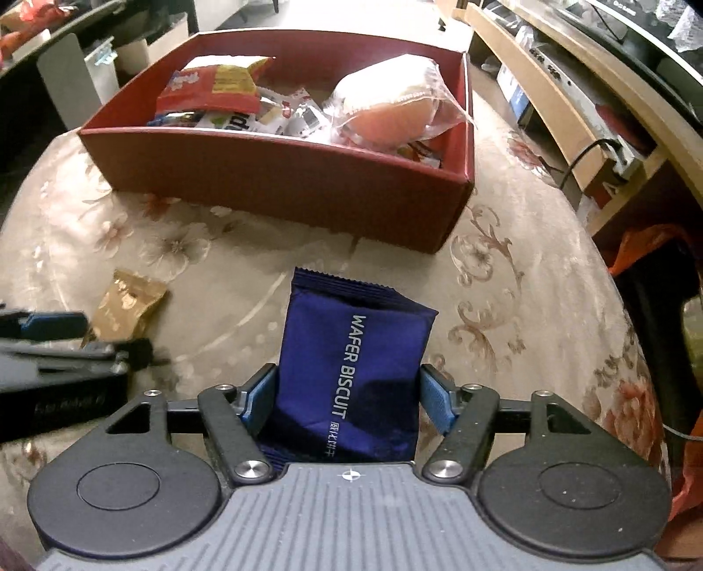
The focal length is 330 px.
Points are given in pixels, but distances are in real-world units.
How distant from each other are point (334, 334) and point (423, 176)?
0.083 m

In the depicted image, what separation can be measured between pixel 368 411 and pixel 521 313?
124mm

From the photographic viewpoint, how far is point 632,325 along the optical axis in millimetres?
188

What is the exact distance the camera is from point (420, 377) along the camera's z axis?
124 millimetres

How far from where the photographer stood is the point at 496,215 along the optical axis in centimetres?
21.6

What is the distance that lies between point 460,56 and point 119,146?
27.4 cm

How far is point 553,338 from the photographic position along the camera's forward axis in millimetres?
181

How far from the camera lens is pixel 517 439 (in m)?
0.155

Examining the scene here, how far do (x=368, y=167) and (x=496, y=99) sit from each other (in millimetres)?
651

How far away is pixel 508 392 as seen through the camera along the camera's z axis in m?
0.167

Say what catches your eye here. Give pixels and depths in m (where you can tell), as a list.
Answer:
- gold packet (130, 303): 0.168 m
- dark blue packet (352, 374): 0.124 m
- clear-wrapped round bun (396, 110)

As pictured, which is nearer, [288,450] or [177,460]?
[177,460]

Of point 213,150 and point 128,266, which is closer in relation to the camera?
point 213,150

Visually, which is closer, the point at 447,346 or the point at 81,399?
the point at 81,399

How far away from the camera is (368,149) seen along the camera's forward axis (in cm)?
19.1

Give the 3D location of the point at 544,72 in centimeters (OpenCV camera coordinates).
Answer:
(26.1, -30.6, 30.5)

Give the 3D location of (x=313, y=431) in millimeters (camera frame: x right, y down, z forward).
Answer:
(-15, 52, 120)

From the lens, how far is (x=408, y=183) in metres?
0.150
